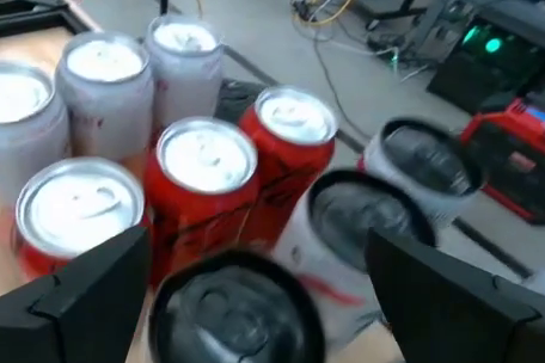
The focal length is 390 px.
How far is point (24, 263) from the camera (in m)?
0.162
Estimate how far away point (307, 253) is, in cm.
14.8
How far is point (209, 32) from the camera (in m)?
0.293
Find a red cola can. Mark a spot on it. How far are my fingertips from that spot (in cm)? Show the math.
Where the fingertips would meet: at (261, 242), depth ≈ 10.9 cm
Red cola can: at (80, 204), depth ≈ 17.1 cm
Forward = object depth - fingertip depth = 17.1 - 10.9 = 6.2 cm
Right of the fingertips ≈ -7.4 cm
Down from the fingertips ≈ -0.6 cm
Distance = √(forward² + right² + down²) = √(6.2² + (-7.4)² + (-0.6)²) = 9.7 cm
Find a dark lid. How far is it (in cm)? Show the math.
Pixel: (234, 324)
Opposite edges: (148, 320), (318, 320)
Apparent size = 318 - 148 = 170 px
True size ≈ 5.4 cm
Distance = focal length × true size / apparent size = 390 × 5.4 / 170 = 12.4 cm
